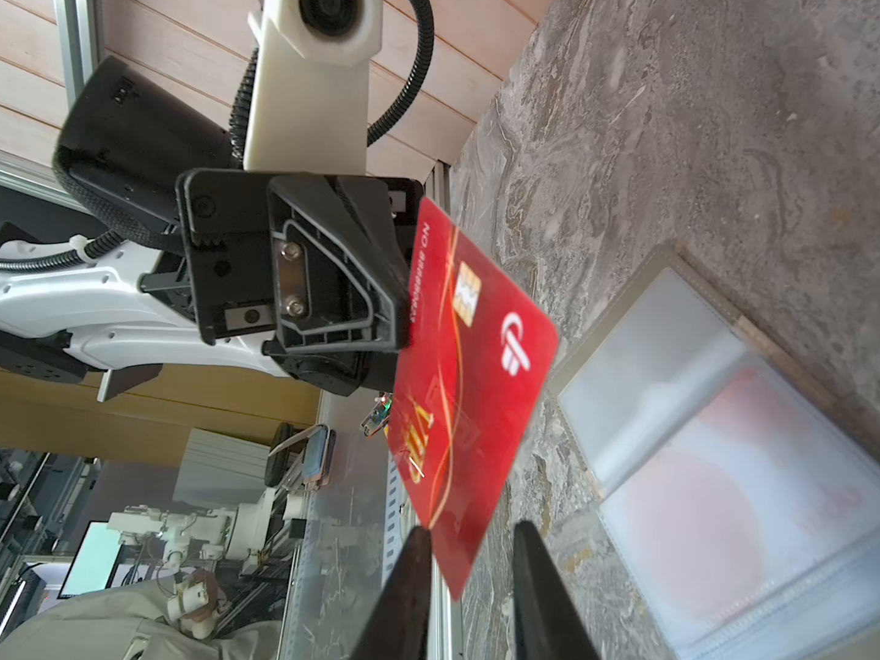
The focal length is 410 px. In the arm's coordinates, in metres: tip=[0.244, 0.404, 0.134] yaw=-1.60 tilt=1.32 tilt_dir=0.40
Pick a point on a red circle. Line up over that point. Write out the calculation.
Red circle: pixel (734, 524)
Going straight down, the gripper lands at: (468, 547)
Error right in the picture: about 0.007 m
Error up in the picture: about 0.012 m
Picture right, in the arm's axes = (cos(yaw), sin(yaw)) = (cos(-1.60), sin(-1.60)) = (-0.029, -1.000)
Picture up, in the arm's axes = (-sin(yaw), cos(yaw)) = (1.000, -0.029)
Move = error right * picture right + error up * picture up = 0.007 * (-0.029, -1.000) + 0.012 * (1.000, -0.029) = (0.012, -0.007) m
Goal = tip + move = (0.244, 0.404) + (0.012, -0.007) = (0.256, 0.397) m
Length of the move = sqrt(0.012^2 + (-0.007)^2) = 0.014 m
Lined up already (within 0.02 m)? 0.014 < 0.02, so yes
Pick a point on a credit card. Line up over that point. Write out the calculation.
Credit card: pixel (466, 384)
Going straight down, the gripper lands at: (468, 547)
Error right in the picture: about 0.021 m
Error up in the picture: about 0.028 m
Picture right, in the arm's axes = (cos(yaw), sin(yaw)) = (cos(-1.60), sin(-1.60)) = (-0.029, -1.000)
Picture up, in the arm's axes = (-sin(yaw), cos(yaw)) = (1.000, -0.029)
Move = error right * picture right + error up * picture up = 0.021 * (-0.029, -1.000) + 0.028 * (1.000, -0.029) = (0.027, -0.022) m
Goal = tip + move = (0.244, 0.404) + (0.027, -0.022) = (0.271, 0.382) m
Length of the move = sqrt(0.027^2 + (-0.022)^2) = 0.035 m
Lined up already (within 0.02 m)? 0.035 >= 0.02, so no
